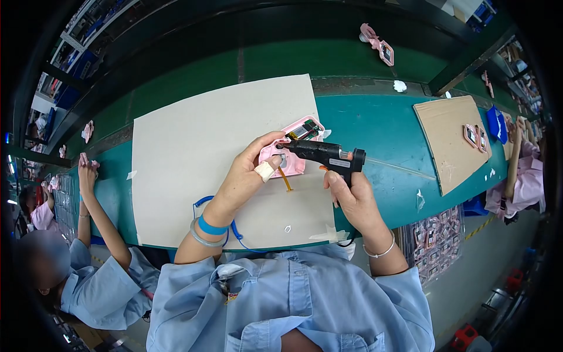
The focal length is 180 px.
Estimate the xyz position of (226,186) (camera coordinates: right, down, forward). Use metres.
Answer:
(-0.083, 0.022, 0.253)

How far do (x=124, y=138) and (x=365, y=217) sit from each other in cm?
63.4

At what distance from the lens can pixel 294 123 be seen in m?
0.346

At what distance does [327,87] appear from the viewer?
1.192 feet

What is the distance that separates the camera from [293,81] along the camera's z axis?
14.23 inches

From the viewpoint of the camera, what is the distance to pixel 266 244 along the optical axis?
12.90 inches

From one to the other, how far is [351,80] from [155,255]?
790 millimetres

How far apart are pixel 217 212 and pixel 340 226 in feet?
0.755

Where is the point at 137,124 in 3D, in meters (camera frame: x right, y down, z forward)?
(-0.415, -0.131, 0.374)

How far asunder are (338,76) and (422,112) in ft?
0.773

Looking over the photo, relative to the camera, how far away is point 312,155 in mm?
248

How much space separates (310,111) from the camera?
1.168ft

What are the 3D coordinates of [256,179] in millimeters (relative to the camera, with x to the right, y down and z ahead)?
(-37, 13, 251)

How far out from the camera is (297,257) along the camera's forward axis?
1.119 feet

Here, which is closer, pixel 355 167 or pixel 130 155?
pixel 355 167

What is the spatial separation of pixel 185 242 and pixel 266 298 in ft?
0.590

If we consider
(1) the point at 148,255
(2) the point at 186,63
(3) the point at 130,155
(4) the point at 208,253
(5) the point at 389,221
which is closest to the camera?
(4) the point at 208,253

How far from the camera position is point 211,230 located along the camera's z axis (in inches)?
10.57

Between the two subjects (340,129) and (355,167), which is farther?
(340,129)

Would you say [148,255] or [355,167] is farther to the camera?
[148,255]

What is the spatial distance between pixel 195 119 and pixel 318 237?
0.366 metres

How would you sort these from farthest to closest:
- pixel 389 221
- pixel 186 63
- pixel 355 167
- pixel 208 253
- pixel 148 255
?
1. pixel 148 255
2. pixel 186 63
3. pixel 389 221
4. pixel 208 253
5. pixel 355 167

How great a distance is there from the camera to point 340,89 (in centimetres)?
36.2
